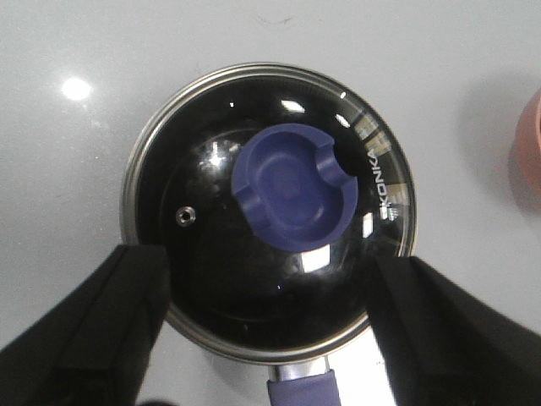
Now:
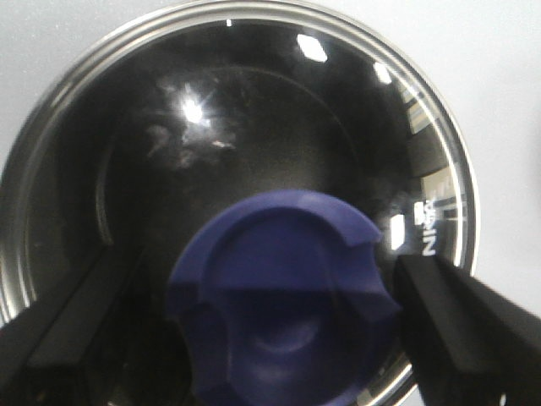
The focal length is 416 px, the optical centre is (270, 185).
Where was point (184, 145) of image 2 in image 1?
[207, 178]
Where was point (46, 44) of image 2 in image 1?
[112, 141]
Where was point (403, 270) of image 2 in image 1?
on the gripper
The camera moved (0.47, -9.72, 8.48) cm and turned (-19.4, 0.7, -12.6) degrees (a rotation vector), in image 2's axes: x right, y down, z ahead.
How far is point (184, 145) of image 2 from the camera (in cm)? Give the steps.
In image 1: (207, 178)
Lens distortion: small
Without the rotation = (207, 178) rotated by (19.4, -0.7, 12.6) degrees = (217, 16)
Disparity in y = 16 - 145 = -129 px
Pixels from centre = 16 - 185 = -169 px
Depth = (focal length · move down - pixels from centre · move ahead) / disparity = (416 · (-9.72) - (-169) · 8.48) / (-129) = (-4043.52 - (-1433.12)) / (-129) = -2610.4 / (-129) = 20.2 cm
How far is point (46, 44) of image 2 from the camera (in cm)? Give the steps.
In image 1: (112, 141)
Lens distortion: small
Without the rotation = (112, 141) rotated by (19.4, -0.7, 12.6) degrees = (119, -53)
Disparity in y = -53 - 44 = -97 px
Pixels from centre = -53 - 185 = -238 px
Depth = (focal length · move down - pixels from centre · move ahead) / disparity = (416 · (-9.72) - (-238) · 8.48) / (-97) = (-4043.52 - (-2018.24)) / (-97) = -2025.28 / (-97) = 20.9 cm
